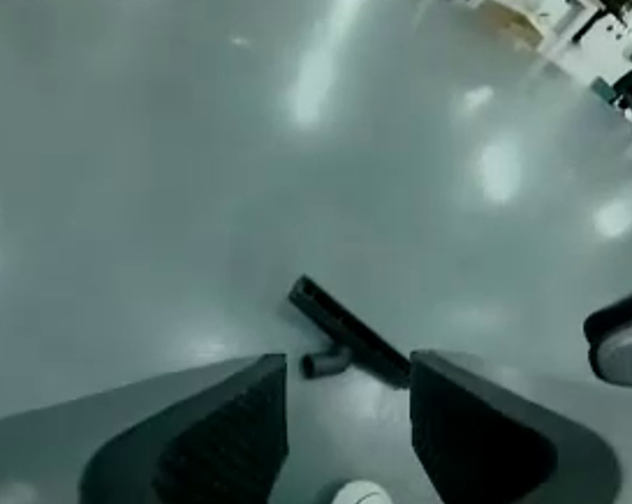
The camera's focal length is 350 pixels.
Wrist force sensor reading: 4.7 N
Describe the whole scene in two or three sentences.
The camera looks down past two dark gripper jaws at a smooth, shiny grey-green floor with bright light reflections. A black T-shaped attachment, like a vacuum nozzle, lies between the jaw tips, and part of a rounded white object shows at the bottom edge. Some blurry clutter is visible in the top right corner, and a dark and grey object is partly in view at the right edge.
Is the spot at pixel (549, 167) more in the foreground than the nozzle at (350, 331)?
No
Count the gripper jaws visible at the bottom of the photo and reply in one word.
Two
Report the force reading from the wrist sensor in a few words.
4.7 N
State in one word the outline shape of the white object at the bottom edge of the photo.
Round
